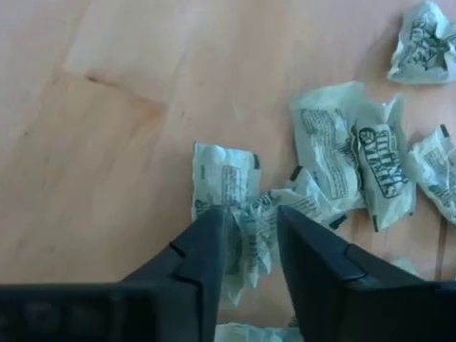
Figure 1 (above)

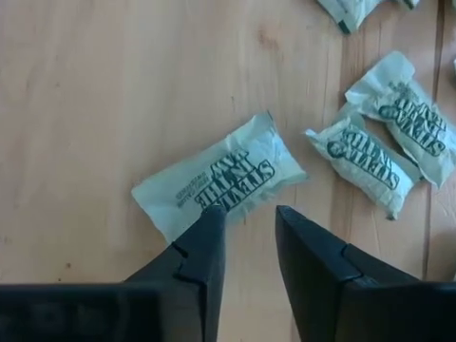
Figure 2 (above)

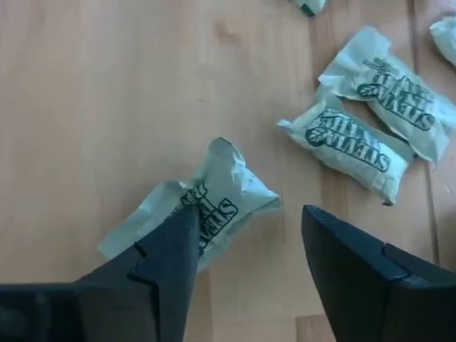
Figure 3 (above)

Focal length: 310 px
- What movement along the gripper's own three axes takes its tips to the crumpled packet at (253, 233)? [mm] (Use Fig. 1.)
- Left 1 mm, down 6 mm, forward 3 mm
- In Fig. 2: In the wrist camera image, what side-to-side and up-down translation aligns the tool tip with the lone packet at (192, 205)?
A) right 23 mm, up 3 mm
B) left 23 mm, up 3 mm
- B) left 23 mm, up 3 mm
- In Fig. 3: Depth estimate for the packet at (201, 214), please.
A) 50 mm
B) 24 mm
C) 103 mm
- C) 103 mm
